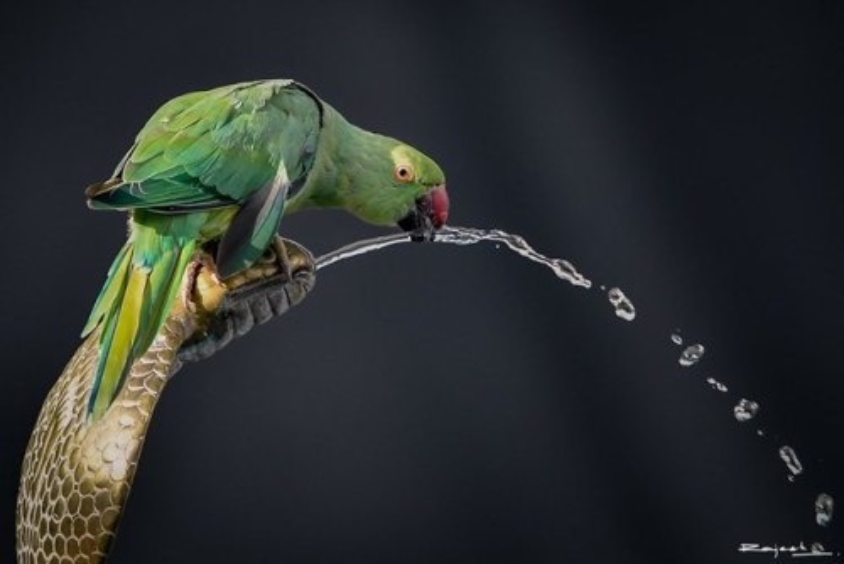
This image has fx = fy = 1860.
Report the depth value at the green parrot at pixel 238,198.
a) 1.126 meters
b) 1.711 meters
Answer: a
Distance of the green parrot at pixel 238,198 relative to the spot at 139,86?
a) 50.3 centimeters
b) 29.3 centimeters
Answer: a
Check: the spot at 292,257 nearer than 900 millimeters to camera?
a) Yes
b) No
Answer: b
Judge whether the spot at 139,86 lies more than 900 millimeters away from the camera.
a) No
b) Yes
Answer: b
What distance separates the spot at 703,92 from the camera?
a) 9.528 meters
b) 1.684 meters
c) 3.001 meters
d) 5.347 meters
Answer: b
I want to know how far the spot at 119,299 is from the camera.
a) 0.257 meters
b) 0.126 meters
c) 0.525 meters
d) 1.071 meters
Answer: d
